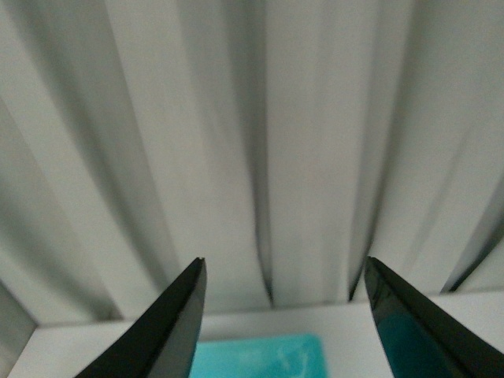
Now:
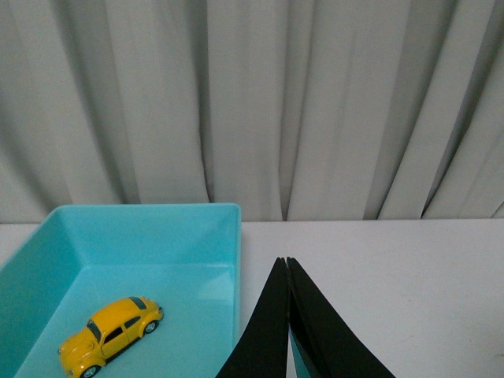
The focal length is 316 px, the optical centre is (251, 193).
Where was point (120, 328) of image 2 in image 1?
out of view
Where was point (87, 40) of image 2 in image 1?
[115, 152]
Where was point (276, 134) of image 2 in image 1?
[350, 232]
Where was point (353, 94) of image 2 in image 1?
[451, 189]
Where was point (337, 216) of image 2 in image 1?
hidden
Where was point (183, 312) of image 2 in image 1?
out of view
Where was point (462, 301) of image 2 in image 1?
out of view
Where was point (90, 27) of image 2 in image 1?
[118, 138]
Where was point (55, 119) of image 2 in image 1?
[86, 239]
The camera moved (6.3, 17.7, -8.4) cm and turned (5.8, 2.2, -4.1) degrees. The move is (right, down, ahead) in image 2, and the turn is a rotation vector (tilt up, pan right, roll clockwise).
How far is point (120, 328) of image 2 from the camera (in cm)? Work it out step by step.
In image 1: out of view, so can't triangulate
Estimated depth ≈ 32.3 cm
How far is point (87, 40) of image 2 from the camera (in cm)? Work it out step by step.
In image 1: (115, 152)
Lens distortion: small
With the camera's turn undone = (115, 152) rotated by (-5.8, -2.2, 4.1) degrees = (104, 174)
Parallax in y = 174 − 40 = 134 px
Pixels from centre = 174 − 193 = -19 px
Depth = (focal length × move down − pixels from centre × move ahead) / parallax = (316 × 17.7 − (-19) × (-8.4)) / 134 = (5593.2 − 159.6) / 134 = 5433.6 / 134 = 40.5 cm
